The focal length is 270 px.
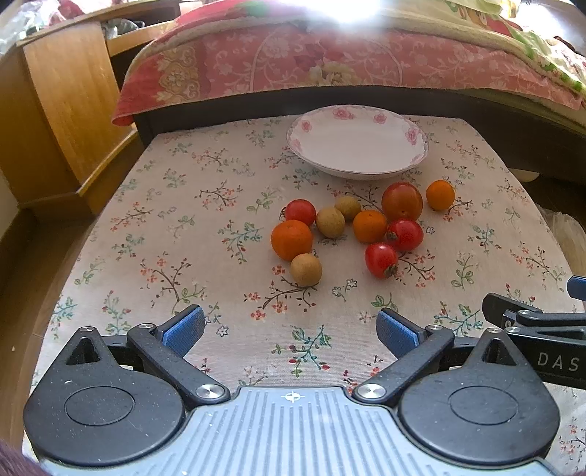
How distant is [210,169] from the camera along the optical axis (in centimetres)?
34.6

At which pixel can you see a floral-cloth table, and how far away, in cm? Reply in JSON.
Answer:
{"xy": [205, 219], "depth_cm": 28.4}

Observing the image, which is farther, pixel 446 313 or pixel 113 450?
pixel 446 313

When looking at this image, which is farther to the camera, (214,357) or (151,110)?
(151,110)

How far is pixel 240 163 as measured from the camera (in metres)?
0.35

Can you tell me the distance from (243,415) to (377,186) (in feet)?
0.94

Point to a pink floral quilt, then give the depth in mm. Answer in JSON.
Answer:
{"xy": [329, 62], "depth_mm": 362}

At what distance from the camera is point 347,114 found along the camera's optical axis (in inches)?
14.64

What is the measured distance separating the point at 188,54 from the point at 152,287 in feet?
1.27

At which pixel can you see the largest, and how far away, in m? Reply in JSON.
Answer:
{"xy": [401, 200], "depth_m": 0.238}

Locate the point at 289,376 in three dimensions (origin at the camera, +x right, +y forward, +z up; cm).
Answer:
(-0.2, 17.8, -9.1)

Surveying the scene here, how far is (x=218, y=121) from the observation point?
1.413ft

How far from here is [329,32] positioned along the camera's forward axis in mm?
333

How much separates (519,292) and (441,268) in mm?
90

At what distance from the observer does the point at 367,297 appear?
0.702 feet

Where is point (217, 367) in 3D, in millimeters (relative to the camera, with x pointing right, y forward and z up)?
(-55, 184, -88)

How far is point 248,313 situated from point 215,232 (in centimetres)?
10.0

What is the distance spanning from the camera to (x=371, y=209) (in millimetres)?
277

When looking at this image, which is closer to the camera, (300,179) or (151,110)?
(300,179)

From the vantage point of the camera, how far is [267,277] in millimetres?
234

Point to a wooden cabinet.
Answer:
[61,101]
